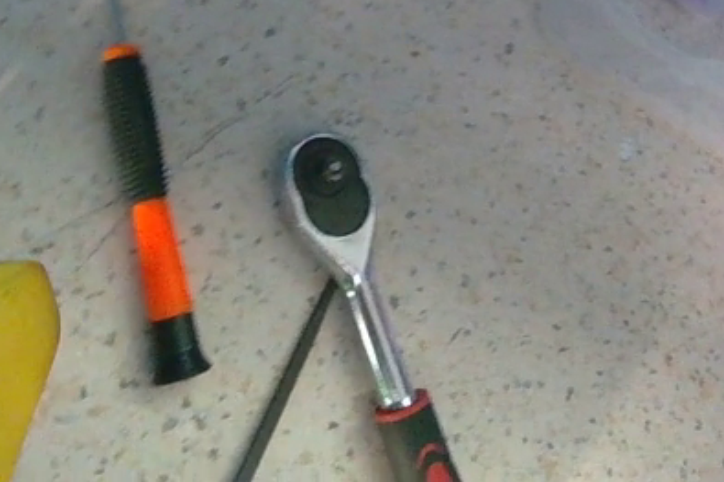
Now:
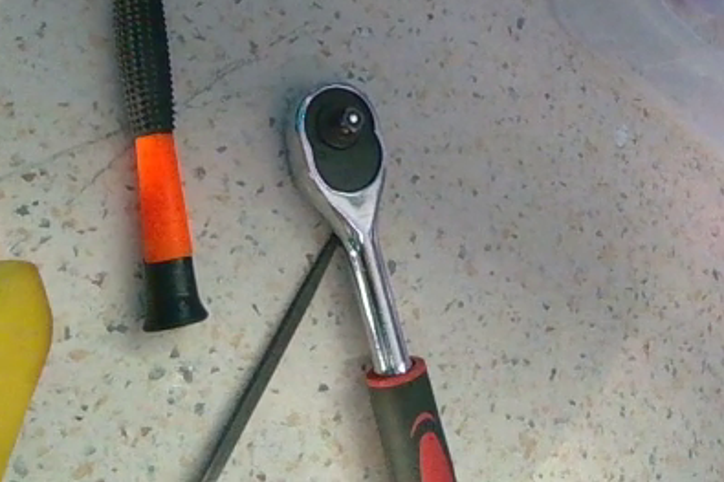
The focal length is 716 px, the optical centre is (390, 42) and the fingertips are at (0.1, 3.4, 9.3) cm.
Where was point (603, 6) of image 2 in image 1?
[588, 23]
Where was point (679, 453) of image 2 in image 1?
[712, 464]
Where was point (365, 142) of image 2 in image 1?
[353, 186]
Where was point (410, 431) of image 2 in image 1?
[417, 463]
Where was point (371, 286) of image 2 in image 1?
[370, 324]
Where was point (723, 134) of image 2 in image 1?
out of view
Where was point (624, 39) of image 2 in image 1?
[614, 53]
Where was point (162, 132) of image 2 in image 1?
[155, 197]
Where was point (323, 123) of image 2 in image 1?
[310, 173]
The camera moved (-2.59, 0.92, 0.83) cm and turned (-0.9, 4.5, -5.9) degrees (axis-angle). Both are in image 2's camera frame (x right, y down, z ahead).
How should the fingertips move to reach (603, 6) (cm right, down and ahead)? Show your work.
In image 1: (588, 23)
Lens distortion: small
Corrected for the turn = (588, 23) rotated by (0.9, -4.5, 5.9) degrees = (530, 29)
Parallax in x = 530 - 603 = -73 px
Pixels from centre = 530 - 390 = 140 px
Depth = (focal length * move right - pixels from centre * move ahead) / parallax = (716 * (-2.59) - 140 * 0.83) / (-73) = (-1854.44 - 116.2) / (-73) = -1970.64 / (-73) = 27.0 cm
Right of the camera = (x - centre x) * depth / focal length = (603 - 390) * 27.0 / 716 = 8.0 cm
Down from the camera = (y - centre y) * depth / focal length = (6 - 42) * 27.0 / 716 = -1.4 cm
Offset = (right, down, depth) - fingertips = (8.0, -1.4, 27.0) - (0.1, 3.4, 9.3) = (7.9, -4.8, 17.7) cm
Between the fingers? no
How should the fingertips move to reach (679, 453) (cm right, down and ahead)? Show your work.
In image 1: (712, 464)
Lens distortion: small
Corrected for the turn = (712, 464) rotated by (0.9, -4.5, 5.9) degrees = (602, 464)
Parallax in x = 602 - 679 = -77 px
Pixels from centre = 602 - 390 = 212 px
Depth = (focal length * move right - pixels from centre * move ahead) / parallax = (716 * (-2.59) - 212 * 0.83) / (-77) = (-1854.44 - 175.96) / (-77) = -2030.4 / (-77) = 26.4 cm
Right of the camera ≈ 10.8 cm
Down from the camera ≈ 15.4 cm
Offset = (right, down, depth) - fingertips = (10.8, 15.4, 26.4) - (0.1, 3.4, 9.3) = (10.7, 12.0, 17.1) cm
Between the fingers? no
